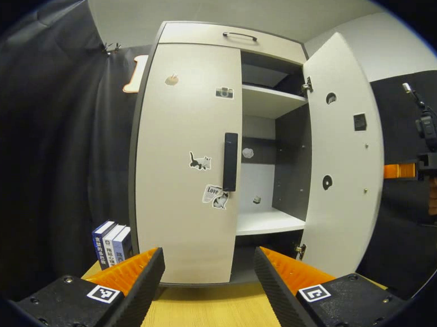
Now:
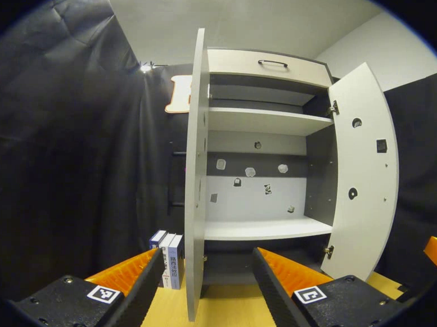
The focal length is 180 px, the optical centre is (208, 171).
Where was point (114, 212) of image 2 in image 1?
[64, 200]
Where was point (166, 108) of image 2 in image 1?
[124, 88]
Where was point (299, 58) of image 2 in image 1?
[272, 35]
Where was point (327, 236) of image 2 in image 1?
[299, 233]
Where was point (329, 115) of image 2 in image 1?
[303, 93]
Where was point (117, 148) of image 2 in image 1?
[68, 130]
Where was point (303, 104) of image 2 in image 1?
[274, 85]
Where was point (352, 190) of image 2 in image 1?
[326, 178]
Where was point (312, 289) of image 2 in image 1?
on the gripper
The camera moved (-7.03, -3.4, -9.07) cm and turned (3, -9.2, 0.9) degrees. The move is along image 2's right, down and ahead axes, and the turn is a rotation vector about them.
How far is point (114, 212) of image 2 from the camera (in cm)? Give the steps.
Same point in image 1: (64, 200)
Lens distortion: too large to triangulate
Estimated depth ~ 75.1 cm
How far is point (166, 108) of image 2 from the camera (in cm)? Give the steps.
Same point in image 1: (124, 88)
Lens distortion: too large to triangulate
Estimated depth ~ 96.8 cm
